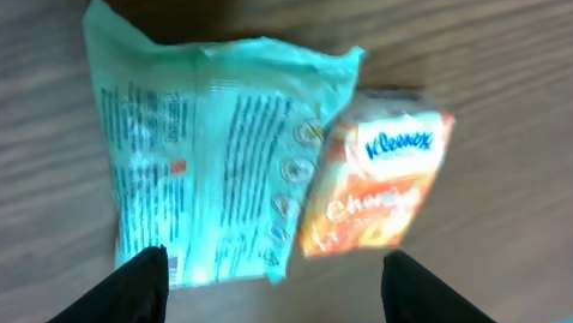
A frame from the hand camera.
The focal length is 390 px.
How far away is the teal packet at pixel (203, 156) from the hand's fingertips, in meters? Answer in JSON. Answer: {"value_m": 0.045}
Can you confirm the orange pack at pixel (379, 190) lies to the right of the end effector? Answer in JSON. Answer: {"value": true}
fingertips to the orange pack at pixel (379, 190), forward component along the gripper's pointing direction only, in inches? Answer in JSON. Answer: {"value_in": 2.4}
